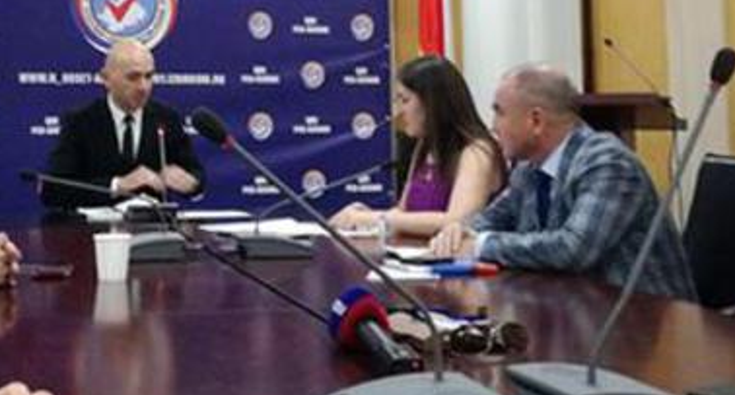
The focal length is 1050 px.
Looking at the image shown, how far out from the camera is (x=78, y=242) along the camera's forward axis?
2.75 meters

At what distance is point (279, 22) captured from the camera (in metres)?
5.52

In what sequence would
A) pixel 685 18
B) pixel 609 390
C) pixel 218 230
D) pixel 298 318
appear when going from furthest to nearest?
pixel 685 18 > pixel 218 230 > pixel 298 318 > pixel 609 390

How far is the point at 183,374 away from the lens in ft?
4.14

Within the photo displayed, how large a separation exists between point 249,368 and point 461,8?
430 cm

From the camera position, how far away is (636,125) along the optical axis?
3.83 metres

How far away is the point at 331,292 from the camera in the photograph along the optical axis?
1.89 m

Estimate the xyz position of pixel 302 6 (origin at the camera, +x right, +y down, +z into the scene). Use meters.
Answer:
(-0.35, -1.01, 5.55)

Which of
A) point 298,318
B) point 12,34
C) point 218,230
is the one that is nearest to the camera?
point 298,318

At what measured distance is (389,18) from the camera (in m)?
5.66

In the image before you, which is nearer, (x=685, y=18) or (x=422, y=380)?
(x=422, y=380)

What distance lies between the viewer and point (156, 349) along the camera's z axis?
4.61ft

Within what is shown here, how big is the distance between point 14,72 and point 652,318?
13.8ft

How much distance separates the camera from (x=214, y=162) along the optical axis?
5.39m

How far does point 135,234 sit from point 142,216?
19.9 inches

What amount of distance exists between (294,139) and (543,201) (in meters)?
3.05

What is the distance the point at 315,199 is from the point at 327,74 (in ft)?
2.18

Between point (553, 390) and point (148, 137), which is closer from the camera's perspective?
point (553, 390)

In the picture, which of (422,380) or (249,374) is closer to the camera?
(422,380)

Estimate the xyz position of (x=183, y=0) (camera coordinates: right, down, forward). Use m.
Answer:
(-0.95, -1.02, 5.42)

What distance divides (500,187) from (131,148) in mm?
1731

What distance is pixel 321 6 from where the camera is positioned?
5.58m

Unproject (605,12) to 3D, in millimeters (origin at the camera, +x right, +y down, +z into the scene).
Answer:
(1104, -857, 4872)
